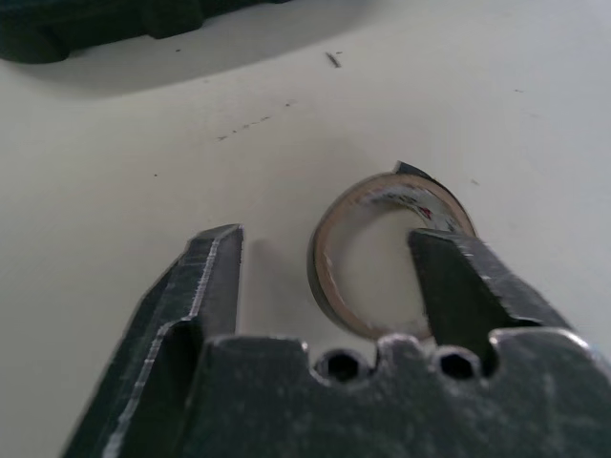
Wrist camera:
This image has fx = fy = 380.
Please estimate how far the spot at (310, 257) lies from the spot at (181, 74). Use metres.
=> 0.084 m
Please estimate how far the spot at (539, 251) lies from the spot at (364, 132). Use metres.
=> 0.073 m
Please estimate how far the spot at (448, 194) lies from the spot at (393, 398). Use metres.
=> 0.076 m
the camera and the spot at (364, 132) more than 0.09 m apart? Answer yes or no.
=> Yes
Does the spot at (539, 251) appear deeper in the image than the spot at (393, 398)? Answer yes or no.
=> Yes
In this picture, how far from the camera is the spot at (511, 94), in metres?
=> 0.157 m
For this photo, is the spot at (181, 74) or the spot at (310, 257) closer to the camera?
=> The spot at (310, 257)
